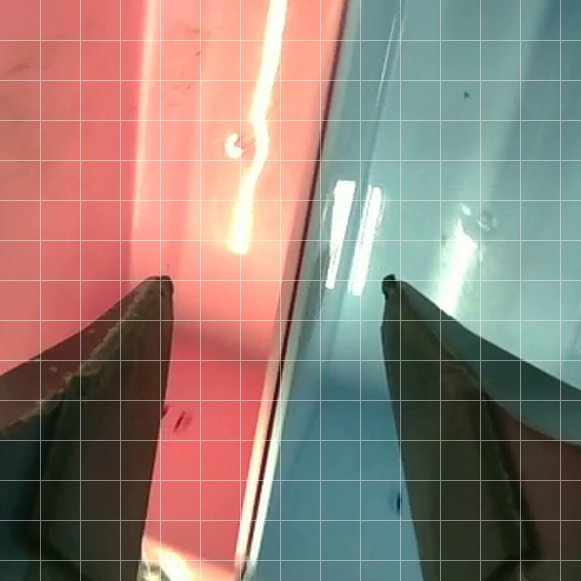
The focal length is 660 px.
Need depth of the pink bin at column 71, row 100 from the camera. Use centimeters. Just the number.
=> 15.7
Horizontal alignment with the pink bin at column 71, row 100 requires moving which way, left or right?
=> left
